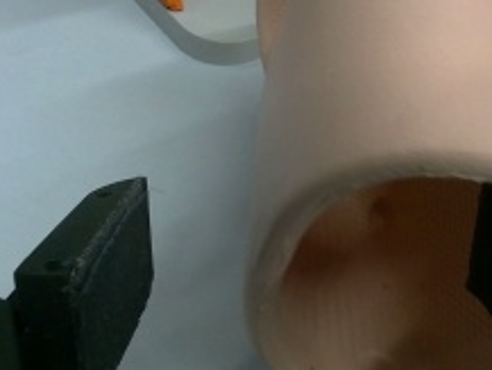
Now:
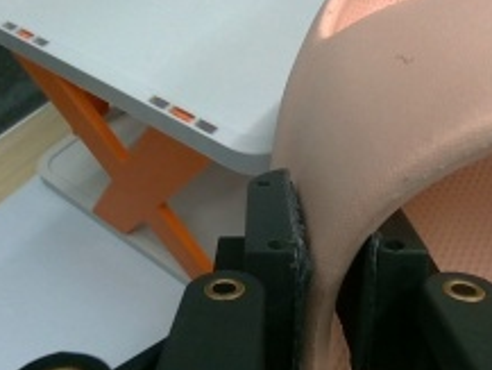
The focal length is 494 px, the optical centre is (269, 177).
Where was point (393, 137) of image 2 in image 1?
moved
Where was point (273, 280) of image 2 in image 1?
on the gripper
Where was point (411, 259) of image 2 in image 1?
on the gripper
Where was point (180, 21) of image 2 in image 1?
out of view
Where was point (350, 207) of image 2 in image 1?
moved
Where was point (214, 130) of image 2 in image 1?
out of view
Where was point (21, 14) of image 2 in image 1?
out of view
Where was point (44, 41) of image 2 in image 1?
out of view
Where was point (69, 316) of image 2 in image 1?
out of view
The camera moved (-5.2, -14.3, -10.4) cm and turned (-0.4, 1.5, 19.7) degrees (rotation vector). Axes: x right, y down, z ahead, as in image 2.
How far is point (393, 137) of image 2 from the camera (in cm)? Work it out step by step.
Same point in image 1: it moved, so can't triangulate
Estimated depth ≈ 8.0 cm
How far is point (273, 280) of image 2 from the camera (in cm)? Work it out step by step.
Same point in image 1: it moves with the camera, so can't triangulate
Estimated depth ≈ 7.9 cm
